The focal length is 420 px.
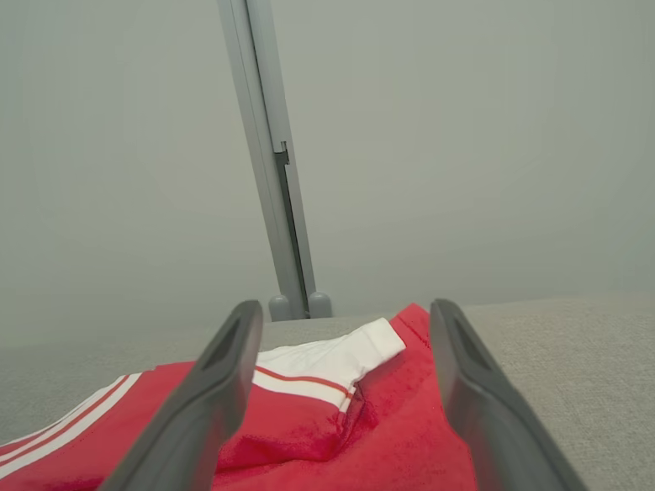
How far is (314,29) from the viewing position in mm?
584

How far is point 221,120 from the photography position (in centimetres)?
63.8

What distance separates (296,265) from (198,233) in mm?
172

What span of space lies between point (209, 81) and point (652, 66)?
2.007 feet

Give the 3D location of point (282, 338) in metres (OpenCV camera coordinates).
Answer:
(-0.041, 0.086, 0.378)

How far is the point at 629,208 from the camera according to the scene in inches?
24.19

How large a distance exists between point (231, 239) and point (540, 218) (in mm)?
496

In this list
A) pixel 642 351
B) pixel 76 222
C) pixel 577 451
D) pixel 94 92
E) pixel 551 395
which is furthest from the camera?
pixel 76 222

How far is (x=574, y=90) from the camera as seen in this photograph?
0.570 meters

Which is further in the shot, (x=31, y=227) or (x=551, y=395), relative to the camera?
(x=31, y=227)

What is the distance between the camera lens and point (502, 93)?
583mm

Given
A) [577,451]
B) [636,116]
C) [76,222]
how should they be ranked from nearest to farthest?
[577,451]
[636,116]
[76,222]

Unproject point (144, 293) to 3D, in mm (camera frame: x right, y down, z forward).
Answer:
(-330, 88, 750)

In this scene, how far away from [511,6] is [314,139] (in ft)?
1.031

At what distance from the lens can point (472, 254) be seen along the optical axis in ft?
2.196

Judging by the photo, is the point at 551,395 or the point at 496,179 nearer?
the point at 551,395

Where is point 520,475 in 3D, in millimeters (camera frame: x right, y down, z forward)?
(29, 35, 59)

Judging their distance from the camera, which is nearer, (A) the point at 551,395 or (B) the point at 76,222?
(A) the point at 551,395

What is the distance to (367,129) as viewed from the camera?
0.621 m

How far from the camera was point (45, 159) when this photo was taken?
26.72 inches

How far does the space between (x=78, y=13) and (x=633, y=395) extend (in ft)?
2.543

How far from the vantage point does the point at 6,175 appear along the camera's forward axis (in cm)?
69.3

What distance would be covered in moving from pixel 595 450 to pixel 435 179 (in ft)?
1.545
